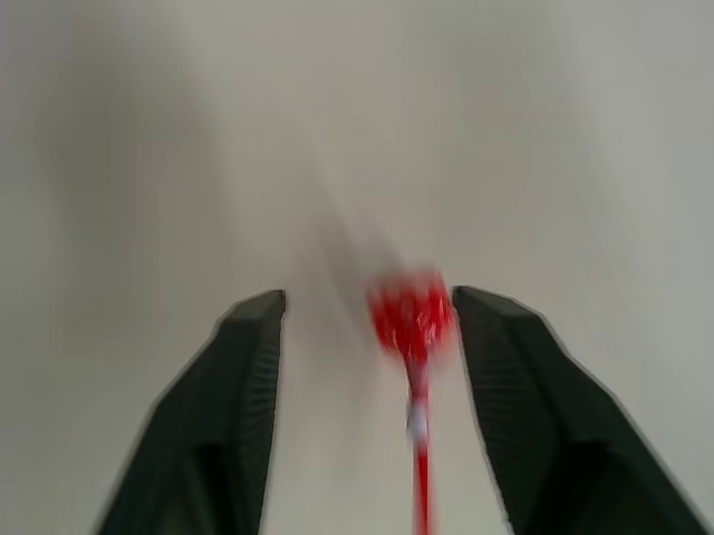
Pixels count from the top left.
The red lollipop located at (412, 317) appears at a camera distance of 4.8 inches.
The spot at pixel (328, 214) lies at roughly 5.5 inches from the camera.
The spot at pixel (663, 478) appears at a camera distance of 2.4 inches.
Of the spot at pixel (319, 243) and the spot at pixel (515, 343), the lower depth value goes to the spot at pixel (515, 343).
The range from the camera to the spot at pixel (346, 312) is 5.0 inches.
